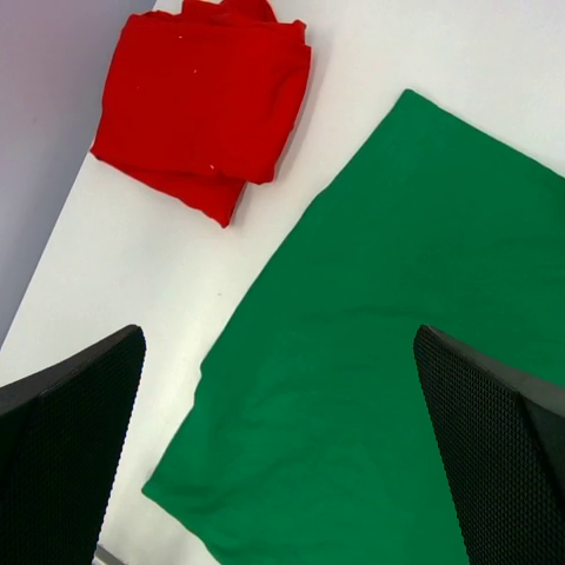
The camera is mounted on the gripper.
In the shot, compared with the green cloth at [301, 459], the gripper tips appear higher.
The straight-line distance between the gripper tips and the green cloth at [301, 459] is 12.3 in.
